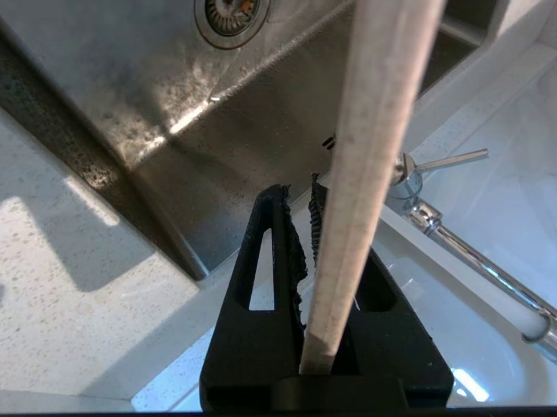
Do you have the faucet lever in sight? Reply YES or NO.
YES
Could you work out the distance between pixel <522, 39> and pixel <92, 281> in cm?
65.8 centimetres
